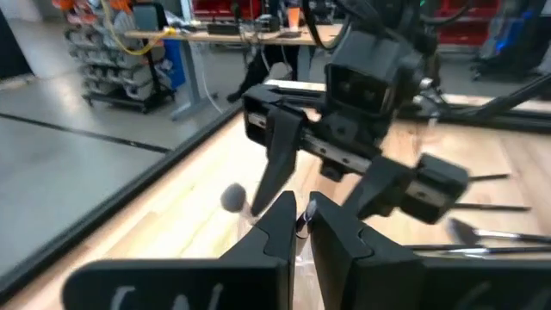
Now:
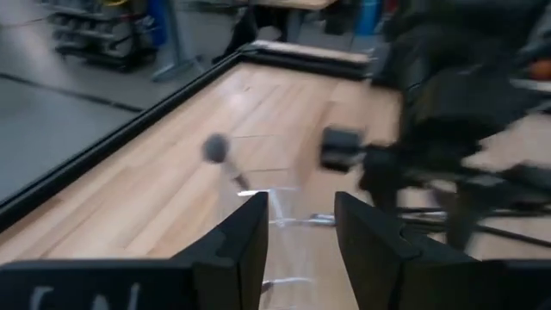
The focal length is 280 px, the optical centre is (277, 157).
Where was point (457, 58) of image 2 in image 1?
moved
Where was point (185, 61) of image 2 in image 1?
[201, 100]
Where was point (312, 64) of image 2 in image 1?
[321, 101]
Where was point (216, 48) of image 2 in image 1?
[231, 85]
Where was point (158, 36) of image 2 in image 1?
[176, 78]
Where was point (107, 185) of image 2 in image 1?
[131, 231]
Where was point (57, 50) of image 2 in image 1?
[84, 96]
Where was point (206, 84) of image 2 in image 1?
[221, 127]
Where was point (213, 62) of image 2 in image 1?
[228, 100]
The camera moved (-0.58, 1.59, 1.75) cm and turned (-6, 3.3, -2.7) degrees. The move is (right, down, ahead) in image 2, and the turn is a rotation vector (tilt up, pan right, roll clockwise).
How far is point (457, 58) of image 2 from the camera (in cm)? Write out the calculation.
Match in image 1: it moved, so can't triangulate
Estimated depth ≈ 20.5 cm
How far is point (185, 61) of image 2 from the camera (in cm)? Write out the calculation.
Match in image 1: (201, 100)
Lens distortion: small
Corrected for the turn = (201, 100) rotated by (6, -3.3, 2.7) degrees = (185, 63)
Shift in y = 63 − 61 = 2 px, too small to triangulate
Estimated depth ≈ 288.6 cm
